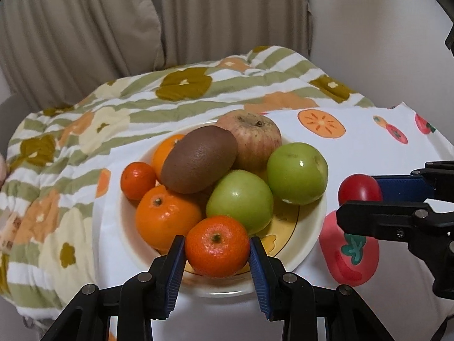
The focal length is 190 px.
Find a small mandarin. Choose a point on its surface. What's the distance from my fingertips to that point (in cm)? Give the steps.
Where the fingertips would meet: at (217, 242), depth ≈ 13.1 cm
Small mandarin: at (216, 245), depth ≈ 9.9 cm
Ahead = object depth − fingertip depth = 9.9 − 13.1 = -3.2 cm
Right of the fingertips ≈ 0.0 cm
Down from the fingertips ≈ -0.6 cm
Total distance = √(ahead² + right² + down²) = √((-3.2)² + 0.0² + (-0.6)²) = 3.3 cm
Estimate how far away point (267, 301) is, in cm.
7.0
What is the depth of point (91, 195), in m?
0.487
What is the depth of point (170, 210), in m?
0.143
